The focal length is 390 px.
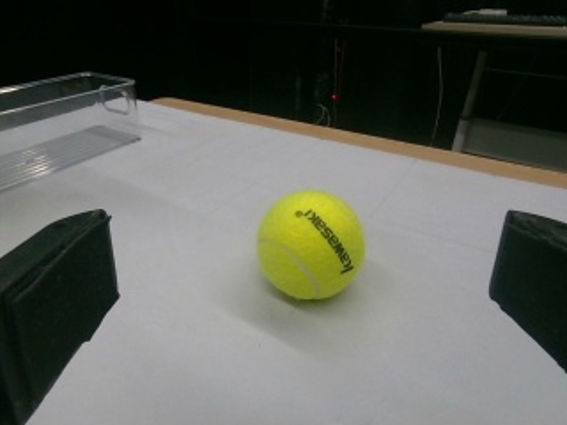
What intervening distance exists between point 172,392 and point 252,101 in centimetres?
140.3

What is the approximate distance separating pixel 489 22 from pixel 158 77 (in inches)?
44.35

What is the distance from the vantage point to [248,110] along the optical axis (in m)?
1.489

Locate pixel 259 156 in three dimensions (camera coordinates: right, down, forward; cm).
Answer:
(-2.8, -6.4, 44.2)

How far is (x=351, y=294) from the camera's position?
24.7 centimetres

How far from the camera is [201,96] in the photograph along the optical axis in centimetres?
154.1

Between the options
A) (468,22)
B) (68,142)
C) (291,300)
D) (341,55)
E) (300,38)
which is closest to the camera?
(291,300)

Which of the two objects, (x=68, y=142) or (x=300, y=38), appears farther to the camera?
(x=300, y=38)

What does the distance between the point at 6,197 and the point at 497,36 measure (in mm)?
1171

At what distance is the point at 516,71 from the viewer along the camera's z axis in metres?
1.389

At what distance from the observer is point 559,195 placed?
37.6cm

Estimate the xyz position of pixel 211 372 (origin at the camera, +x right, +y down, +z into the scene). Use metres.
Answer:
(-0.037, 0.082, 0.195)

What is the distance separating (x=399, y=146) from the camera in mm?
508

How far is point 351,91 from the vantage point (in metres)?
1.810

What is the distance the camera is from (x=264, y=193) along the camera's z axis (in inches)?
14.30

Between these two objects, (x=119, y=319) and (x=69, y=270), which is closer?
(x=69, y=270)

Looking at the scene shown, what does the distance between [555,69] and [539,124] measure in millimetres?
191
